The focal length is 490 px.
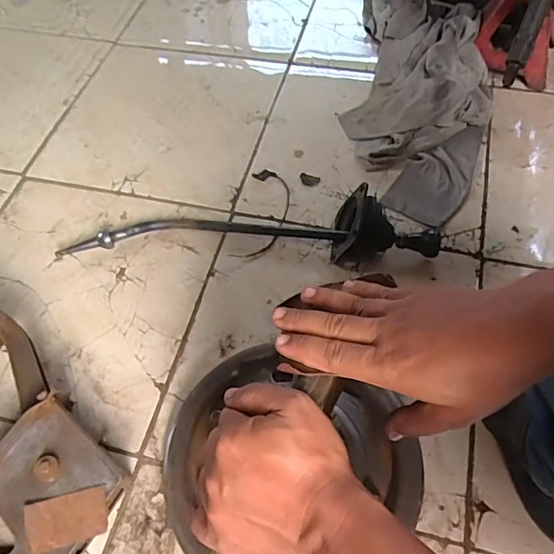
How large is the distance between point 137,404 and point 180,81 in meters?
0.640

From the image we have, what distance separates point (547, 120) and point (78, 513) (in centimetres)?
93.9

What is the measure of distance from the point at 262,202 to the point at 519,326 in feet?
1.931

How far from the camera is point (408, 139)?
0.842 meters

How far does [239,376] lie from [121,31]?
82.0 cm

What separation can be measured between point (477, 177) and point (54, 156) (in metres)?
0.729

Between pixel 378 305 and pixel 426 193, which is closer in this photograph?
pixel 378 305

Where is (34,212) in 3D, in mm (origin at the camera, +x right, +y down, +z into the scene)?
(-403, -107, 812)

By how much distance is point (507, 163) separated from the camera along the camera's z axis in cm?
81.9

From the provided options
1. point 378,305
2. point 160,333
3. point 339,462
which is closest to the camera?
point 339,462

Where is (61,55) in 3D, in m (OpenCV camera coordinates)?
(-0.436, -0.449, 0.988)

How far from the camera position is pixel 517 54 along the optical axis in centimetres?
63.7

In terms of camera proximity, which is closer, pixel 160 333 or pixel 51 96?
pixel 160 333

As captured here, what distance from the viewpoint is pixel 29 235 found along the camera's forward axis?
79.0 centimetres

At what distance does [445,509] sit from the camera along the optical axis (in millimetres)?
572

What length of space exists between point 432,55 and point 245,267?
53.4cm

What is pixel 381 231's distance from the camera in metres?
0.706

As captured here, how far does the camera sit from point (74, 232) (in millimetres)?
783

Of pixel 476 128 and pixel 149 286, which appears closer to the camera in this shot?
pixel 149 286

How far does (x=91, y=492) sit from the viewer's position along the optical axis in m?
0.546

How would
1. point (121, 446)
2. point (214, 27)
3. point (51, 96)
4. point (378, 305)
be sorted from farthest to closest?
point (214, 27)
point (51, 96)
point (121, 446)
point (378, 305)

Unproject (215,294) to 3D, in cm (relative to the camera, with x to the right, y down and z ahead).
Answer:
(-9.3, 2.6, 73.5)

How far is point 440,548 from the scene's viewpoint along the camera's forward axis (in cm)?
55.0
